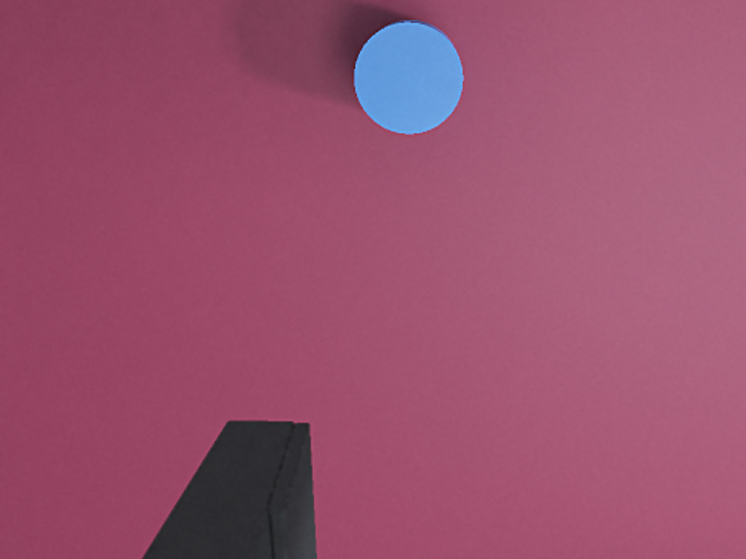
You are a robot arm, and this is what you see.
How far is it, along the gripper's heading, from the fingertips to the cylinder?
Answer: about 16.7 cm
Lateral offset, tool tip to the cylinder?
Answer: left 2.6 cm
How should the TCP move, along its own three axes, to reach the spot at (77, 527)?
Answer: left 16.7 cm; down 15.4 cm; forward 19.1 cm
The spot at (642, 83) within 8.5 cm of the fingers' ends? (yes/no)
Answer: no
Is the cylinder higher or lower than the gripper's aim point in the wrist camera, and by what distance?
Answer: up 3.3 cm
